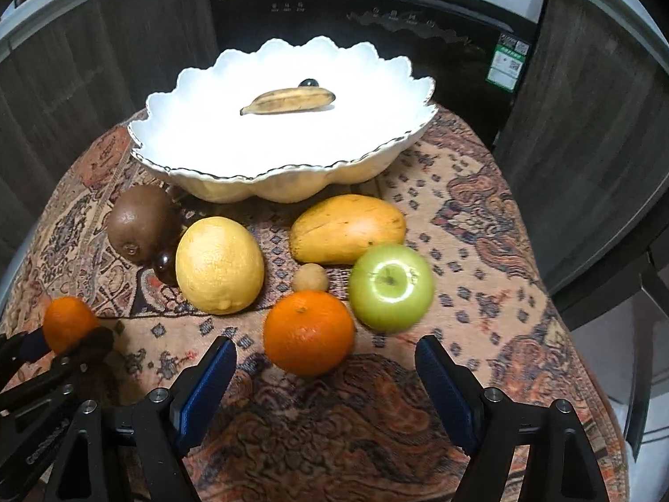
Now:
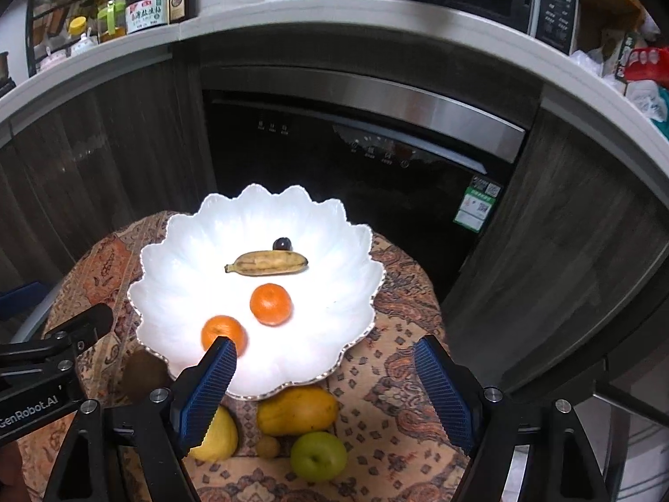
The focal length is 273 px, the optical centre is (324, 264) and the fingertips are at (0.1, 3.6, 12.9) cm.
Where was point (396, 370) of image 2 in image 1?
[461, 194]
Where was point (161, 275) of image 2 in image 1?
[168, 120]
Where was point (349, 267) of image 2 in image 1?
[385, 93]
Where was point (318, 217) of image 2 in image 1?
[346, 61]
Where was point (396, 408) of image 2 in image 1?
[472, 235]
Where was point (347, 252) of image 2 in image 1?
[382, 83]
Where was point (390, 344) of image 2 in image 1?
[447, 169]
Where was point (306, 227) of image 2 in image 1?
[332, 70]
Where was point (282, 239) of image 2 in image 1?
[307, 80]
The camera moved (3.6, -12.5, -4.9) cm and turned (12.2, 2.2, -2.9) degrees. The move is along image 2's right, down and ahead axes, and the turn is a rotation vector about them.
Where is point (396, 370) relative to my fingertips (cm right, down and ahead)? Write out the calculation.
Match in image 1: (461, 194)
Lens distortion: too large to triangulate
Estimated depth ≈ 27.6 cm
Right of the camera ≈ 7.9 cm
Down from the camera ≈ 11.5 cm
From the fingertips = (right, down, depth) − fingertips = (7.9, 11.5, 27.6) − (0.1, 3.6, 12.9) = (7.8, 7.9, 14.7) cm
Between the fingers? no
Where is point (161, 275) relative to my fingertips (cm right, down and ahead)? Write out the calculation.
Match in image 1: (168, 120)
Lens distortion: too large to triangulate
Estimated depth ≈ 29.7 cm
Right of the camera ≈ -20.4 cm
Down from the camera ≈ 1.3 cm
From the fingertips = (right, down, depth) − fingertips = (-20.4, 1.3, 29.7) − (0.1, 3.6, 12.9) = (-20.5, -2.3, 16.8) cm
Between the fingers? no
